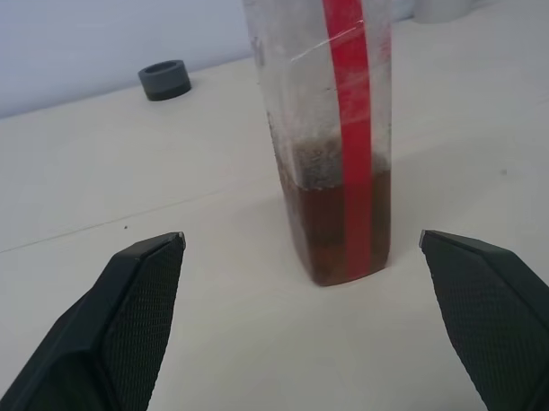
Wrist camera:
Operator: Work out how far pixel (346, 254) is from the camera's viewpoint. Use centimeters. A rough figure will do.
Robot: 16
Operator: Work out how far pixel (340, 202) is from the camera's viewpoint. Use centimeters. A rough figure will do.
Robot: 15
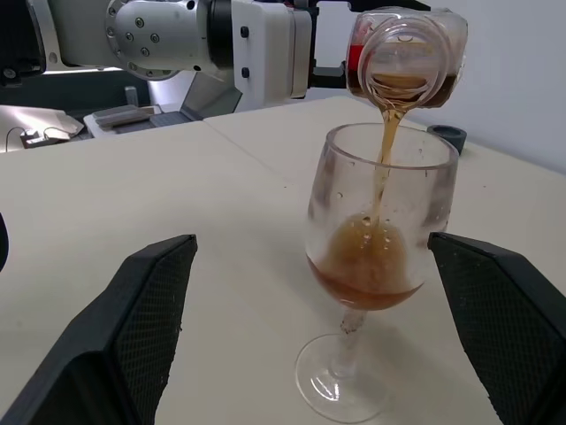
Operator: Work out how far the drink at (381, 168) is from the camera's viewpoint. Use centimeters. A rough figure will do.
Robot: 15
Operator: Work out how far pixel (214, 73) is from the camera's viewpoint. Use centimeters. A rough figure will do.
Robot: 23
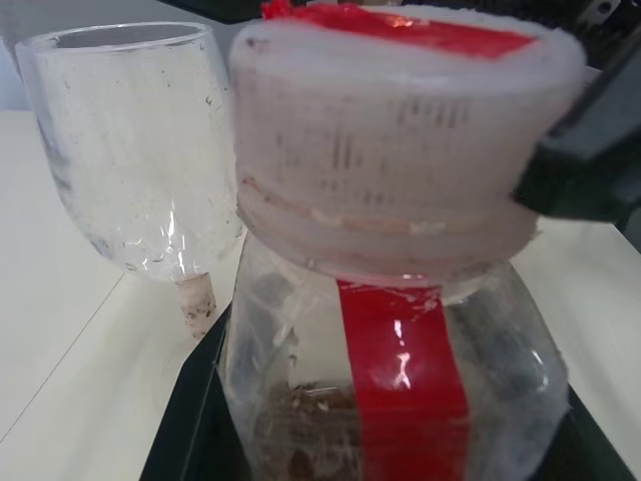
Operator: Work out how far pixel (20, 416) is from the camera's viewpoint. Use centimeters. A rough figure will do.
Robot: 20
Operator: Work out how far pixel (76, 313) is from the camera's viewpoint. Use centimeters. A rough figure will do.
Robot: 26
